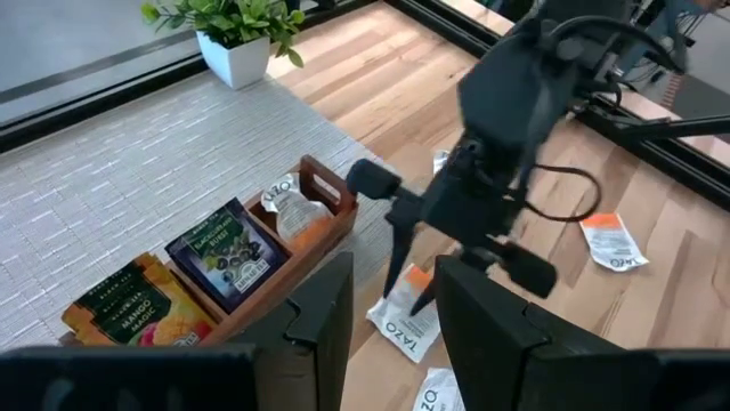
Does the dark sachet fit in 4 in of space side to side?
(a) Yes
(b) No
a
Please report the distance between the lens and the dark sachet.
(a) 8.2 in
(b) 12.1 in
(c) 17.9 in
b
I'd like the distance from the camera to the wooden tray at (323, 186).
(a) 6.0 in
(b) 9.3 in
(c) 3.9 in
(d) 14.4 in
d
